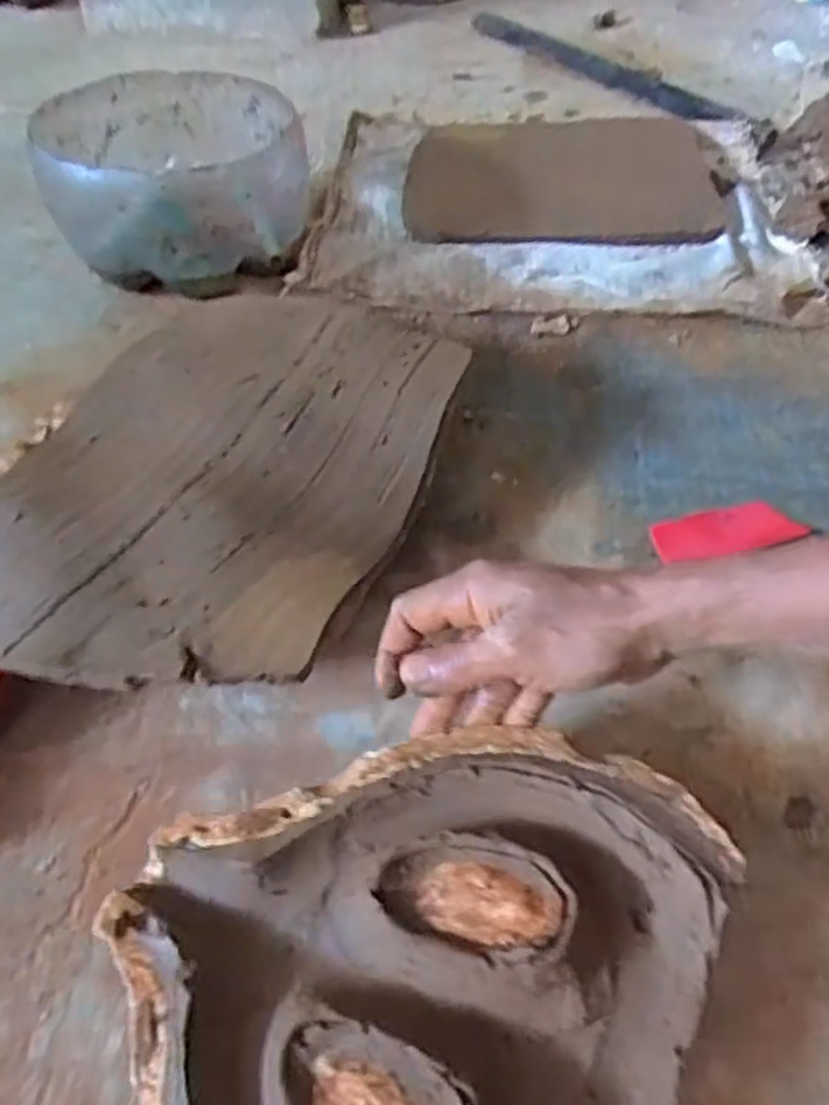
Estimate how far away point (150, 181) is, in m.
0.743
